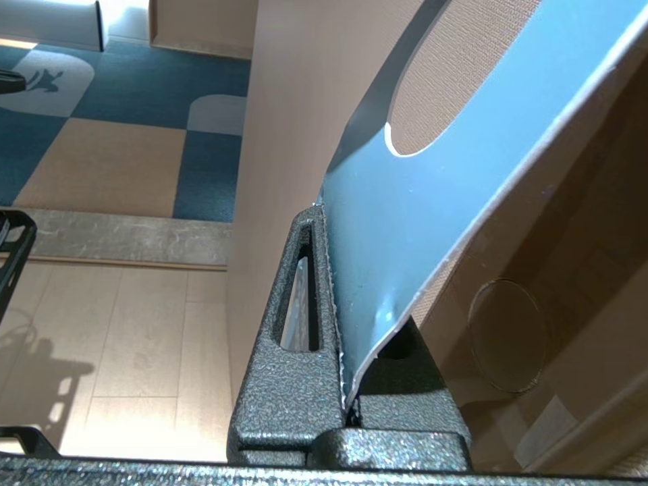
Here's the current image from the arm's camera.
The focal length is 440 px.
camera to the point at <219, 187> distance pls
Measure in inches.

Approx. 73 in

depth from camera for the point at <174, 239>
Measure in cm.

Approx. 152 cm

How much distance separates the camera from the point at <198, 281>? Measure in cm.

Approx. 137 cm

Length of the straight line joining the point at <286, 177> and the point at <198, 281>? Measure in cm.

Approx. 94 cm

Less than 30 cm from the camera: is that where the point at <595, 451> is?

Yep

